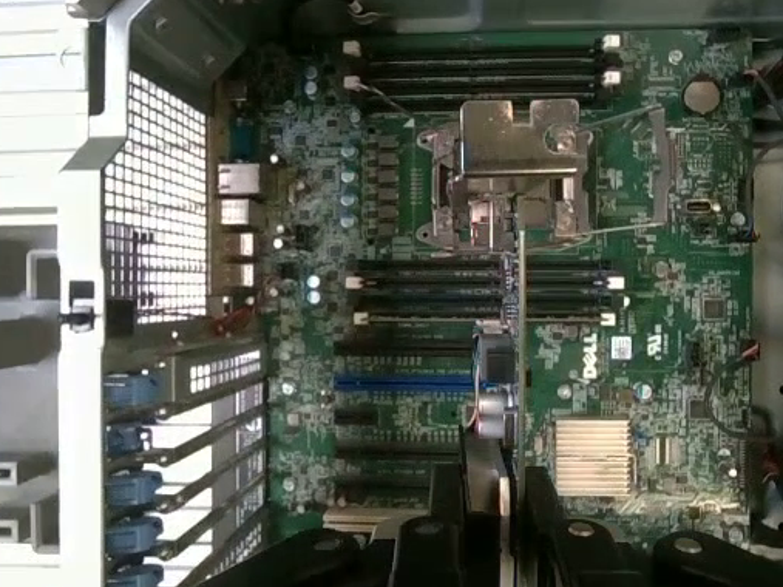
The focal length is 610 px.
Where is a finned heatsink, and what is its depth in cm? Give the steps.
Position in the image: (595, 458)
Opposite edges: (593, 417), (593, 498)
Size in the image = 498 - 417 = 81 px
Physical size ≈ 4.6 cm
Depth = focal length × physical size / size in the image = 610 × 4.6 / 81 = 34.6 cm
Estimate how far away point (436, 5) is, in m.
0.330
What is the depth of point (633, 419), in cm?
34.9
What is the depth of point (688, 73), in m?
0.345
